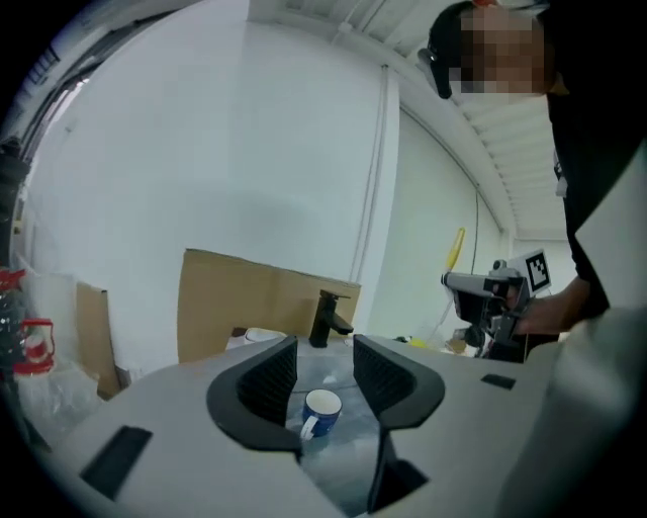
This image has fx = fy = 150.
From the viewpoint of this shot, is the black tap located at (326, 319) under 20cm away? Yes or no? no
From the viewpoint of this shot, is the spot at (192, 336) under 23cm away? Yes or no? no
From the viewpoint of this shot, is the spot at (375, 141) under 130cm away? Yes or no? yes
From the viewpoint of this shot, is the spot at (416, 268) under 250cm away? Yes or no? yes
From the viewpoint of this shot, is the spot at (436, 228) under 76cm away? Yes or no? no
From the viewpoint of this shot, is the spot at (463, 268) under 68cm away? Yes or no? no
